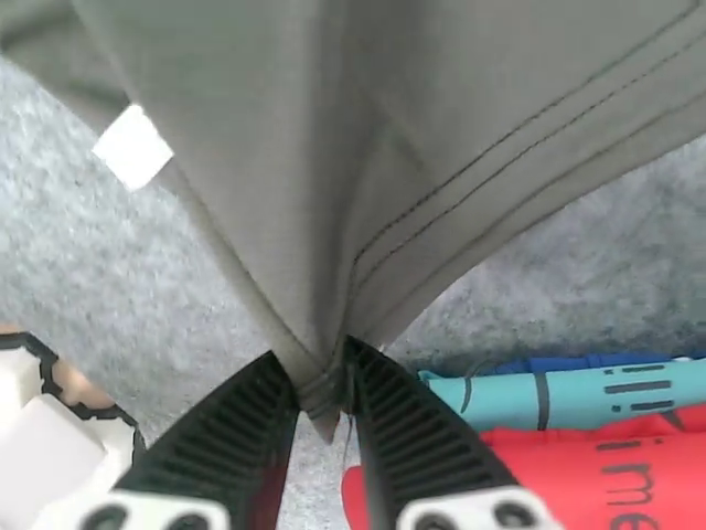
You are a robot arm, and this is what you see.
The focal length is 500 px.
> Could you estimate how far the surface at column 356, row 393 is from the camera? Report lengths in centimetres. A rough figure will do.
11 cm
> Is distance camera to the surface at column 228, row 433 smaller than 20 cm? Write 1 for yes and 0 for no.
1
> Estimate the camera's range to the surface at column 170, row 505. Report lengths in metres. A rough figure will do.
0.07 m
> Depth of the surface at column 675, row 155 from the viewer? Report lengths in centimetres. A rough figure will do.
15 cm
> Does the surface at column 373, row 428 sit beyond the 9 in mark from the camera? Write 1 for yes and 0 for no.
0
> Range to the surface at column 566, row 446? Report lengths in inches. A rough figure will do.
6 in
